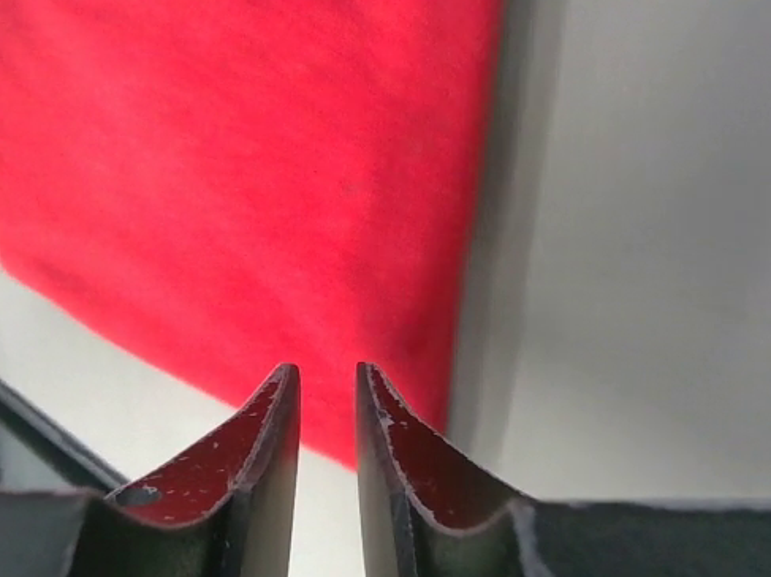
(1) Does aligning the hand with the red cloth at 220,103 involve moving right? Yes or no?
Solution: No
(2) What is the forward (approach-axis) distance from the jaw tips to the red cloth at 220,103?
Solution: Approximately 7.5 cm.
